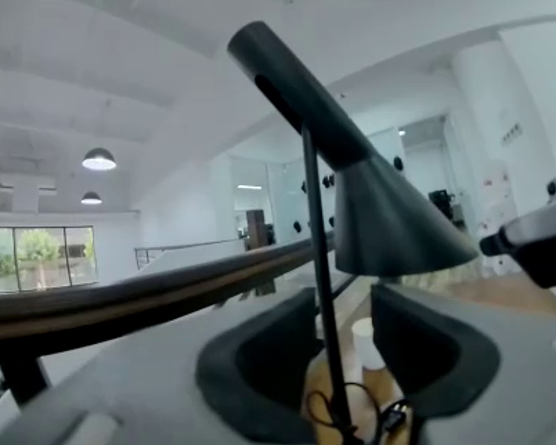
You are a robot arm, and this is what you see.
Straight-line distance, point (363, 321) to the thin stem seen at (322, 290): 39.6 cm.
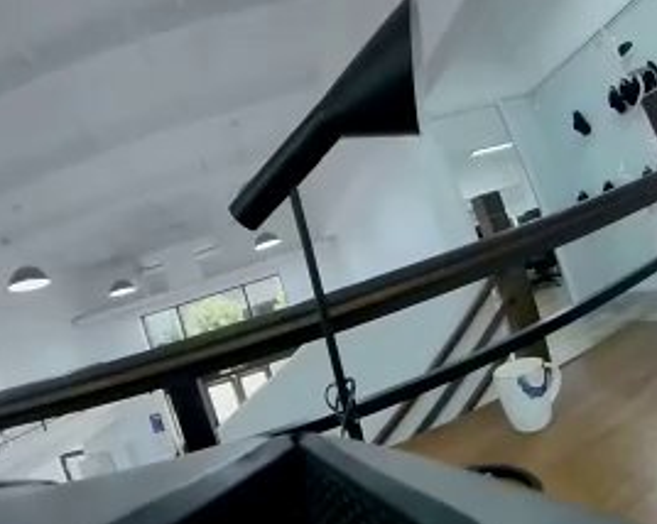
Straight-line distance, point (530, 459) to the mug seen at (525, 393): 9.6 cm.
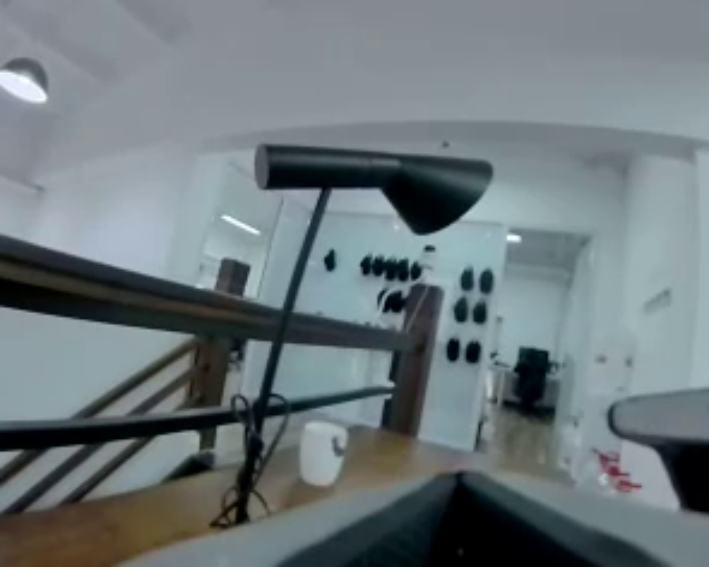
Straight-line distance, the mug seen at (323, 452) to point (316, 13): 329.7 cm.
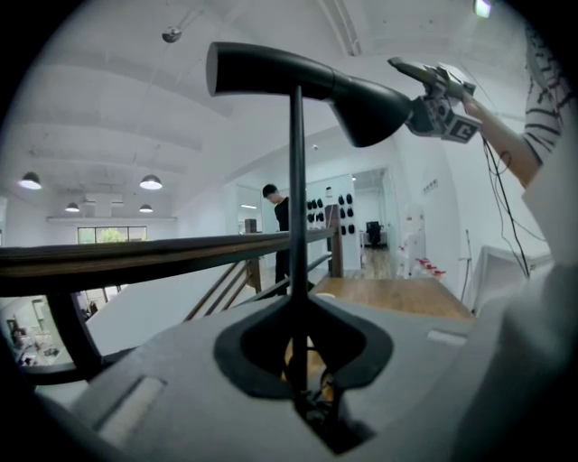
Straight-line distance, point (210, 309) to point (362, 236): 483.8 cm.
